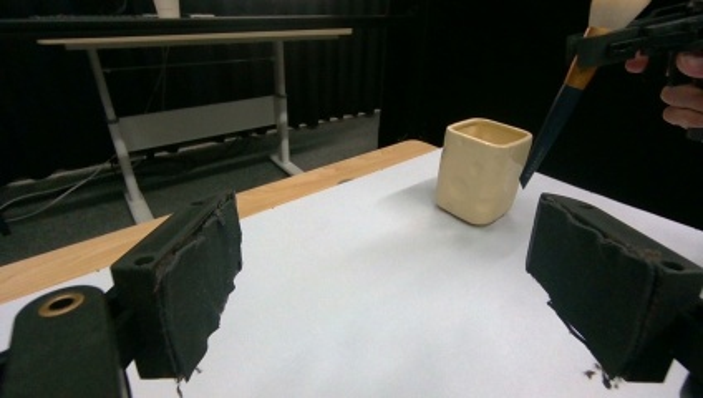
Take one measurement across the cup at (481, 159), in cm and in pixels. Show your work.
Actual size ≈ 13.6 cm
Edges: (463, 219), (493, 121)
Size in the image = √((493 − 463)² + (219 − 121)²) = 102 px
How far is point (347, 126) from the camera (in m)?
2.703
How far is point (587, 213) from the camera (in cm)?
8.6
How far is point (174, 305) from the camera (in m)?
0.063
